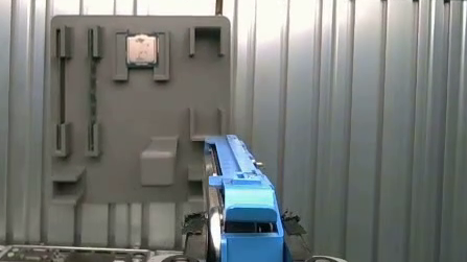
> More than 9 centimetres wide: is that true of the single grey plastic holder plate seen at column 141, row 106? Return JSON.
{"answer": true}
> How far do you reckon the ribbed metal bench seen at column 396, row 139 is from the single grey plastic holder plate seen at column 141, row 106, in centimetres? Return JSON.
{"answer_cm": 30.8}
